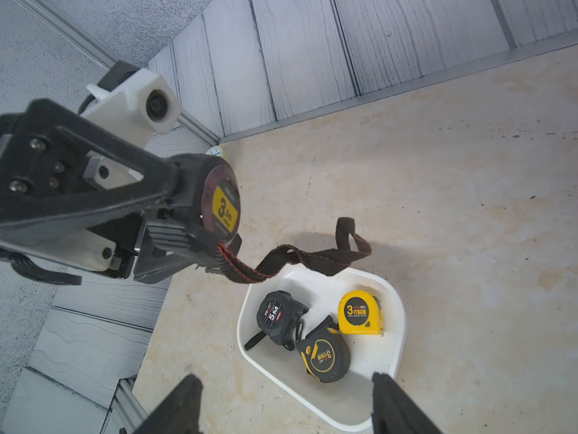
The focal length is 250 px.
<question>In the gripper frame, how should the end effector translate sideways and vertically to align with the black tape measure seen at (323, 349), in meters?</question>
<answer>0.046 m right, then 0.187 m down</answer>
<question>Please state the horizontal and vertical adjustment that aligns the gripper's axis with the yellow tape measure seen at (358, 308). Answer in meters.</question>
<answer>0.090 m right, then 0.139 m down</answer>
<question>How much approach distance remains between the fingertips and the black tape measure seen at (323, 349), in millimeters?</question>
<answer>175 mm</answer>
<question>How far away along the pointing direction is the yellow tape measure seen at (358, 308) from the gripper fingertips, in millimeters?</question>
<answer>194 mm</answer>
